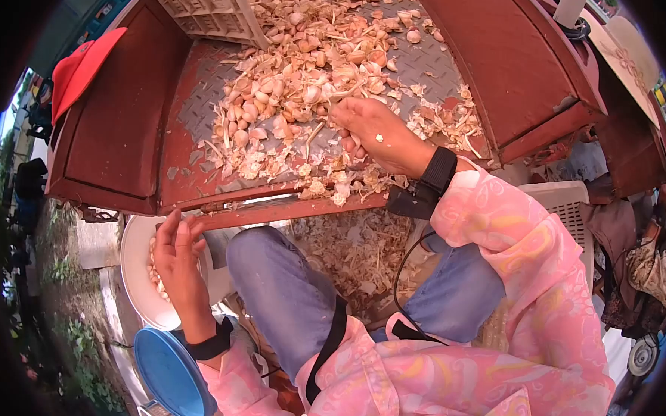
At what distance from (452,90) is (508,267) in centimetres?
31.8

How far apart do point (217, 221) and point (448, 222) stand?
12.63 inches

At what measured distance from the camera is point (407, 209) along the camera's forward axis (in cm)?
25.4

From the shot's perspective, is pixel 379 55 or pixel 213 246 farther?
pixel 213 246

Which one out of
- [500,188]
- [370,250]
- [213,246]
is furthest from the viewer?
[370,250]

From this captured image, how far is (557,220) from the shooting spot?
0.531 ft

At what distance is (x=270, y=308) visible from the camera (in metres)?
0.327

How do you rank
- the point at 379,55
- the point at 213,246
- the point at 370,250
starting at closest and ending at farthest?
the point at 379,55, the point at 213,246, the point at 370,250

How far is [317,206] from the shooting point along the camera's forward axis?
1.096 ft

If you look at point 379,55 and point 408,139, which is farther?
point 379,55

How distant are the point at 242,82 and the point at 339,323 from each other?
471 millimetres

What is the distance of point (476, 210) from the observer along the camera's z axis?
206mm

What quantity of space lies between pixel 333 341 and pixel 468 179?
33.7 cm

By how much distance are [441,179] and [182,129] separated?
45.5 cm

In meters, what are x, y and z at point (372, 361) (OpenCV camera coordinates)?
(0.051, 0.201, 0.251)

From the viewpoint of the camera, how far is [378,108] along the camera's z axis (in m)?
0.224

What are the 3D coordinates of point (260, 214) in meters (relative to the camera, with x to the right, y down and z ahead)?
(-0.108, 0.010, 0.333)

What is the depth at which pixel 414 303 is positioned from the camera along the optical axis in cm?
36.1

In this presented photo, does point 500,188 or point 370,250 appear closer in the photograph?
point 500,188

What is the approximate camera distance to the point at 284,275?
346 mm

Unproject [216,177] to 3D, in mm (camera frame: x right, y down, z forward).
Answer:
(-191, -51, 342)

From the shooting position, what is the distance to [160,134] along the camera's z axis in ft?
1.136

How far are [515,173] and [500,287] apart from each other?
68.1 cm
